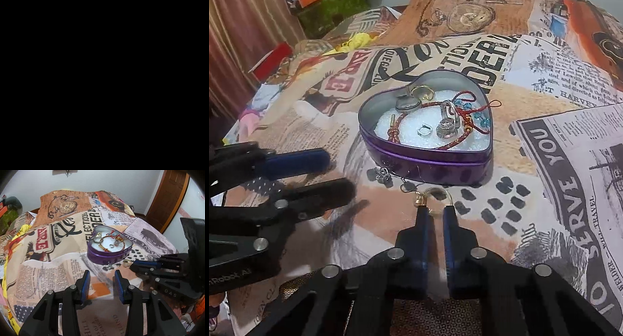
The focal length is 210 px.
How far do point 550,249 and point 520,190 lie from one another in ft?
0.155

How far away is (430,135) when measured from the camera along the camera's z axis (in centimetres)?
14.5

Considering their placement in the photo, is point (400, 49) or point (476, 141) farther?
point (400, 49)

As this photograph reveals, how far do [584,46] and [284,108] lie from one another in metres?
0.666

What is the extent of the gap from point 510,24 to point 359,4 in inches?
58.89

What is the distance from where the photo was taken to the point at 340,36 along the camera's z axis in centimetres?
87.2

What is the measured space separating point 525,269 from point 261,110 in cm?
88.5

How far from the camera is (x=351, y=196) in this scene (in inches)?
4.92

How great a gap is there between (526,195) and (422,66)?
192 millimetres

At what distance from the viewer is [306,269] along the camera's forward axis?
10.8 cm

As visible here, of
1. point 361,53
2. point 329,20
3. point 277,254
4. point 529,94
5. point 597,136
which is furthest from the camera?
point 329,20

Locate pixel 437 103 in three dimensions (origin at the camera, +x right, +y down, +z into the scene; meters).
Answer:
(0.017, -0.052, 0.163)

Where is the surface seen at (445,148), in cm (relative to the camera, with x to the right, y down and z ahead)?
(1.9, -1.3, 13.1)

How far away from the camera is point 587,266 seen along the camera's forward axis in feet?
0.279

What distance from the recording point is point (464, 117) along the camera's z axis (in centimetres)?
14.5

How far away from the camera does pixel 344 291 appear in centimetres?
6.4

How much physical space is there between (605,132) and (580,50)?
0.367 m

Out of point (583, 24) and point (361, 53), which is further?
point (583, 24)

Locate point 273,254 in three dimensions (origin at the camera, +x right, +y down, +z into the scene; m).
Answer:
(-0.061, 0.037, 0.068)

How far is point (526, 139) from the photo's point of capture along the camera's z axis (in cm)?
15.6

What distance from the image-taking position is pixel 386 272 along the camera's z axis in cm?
7.0

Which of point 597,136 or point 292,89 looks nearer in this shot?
point 597,136

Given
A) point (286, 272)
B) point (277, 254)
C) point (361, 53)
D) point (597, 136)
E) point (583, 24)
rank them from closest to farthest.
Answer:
1. point (277, 254)
2. point (286, 272)
3. point (597, 136)
4. point (361, 53)
5. point (583, 24)
